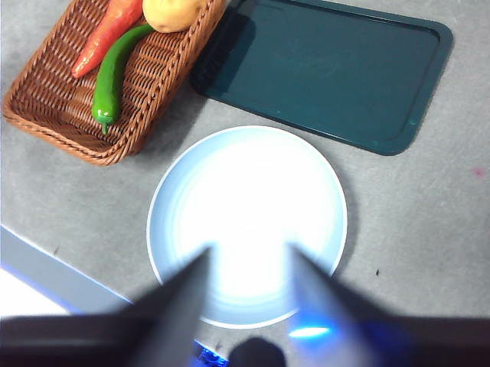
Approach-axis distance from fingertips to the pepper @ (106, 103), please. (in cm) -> 29.7 centimeters.
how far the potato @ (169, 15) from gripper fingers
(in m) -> 0.370 meters.
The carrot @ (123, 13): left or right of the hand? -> Left.
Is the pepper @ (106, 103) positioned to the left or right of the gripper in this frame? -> Left.
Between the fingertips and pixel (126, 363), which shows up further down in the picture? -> Pixel (126, 363).
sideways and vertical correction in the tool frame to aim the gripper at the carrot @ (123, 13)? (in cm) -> Left by 15.9 centimeters / up by 11.3 centimeters.
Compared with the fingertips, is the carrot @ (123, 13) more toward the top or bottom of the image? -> Top.
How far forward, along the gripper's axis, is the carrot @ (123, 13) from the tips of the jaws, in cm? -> 37.6 centimeters.
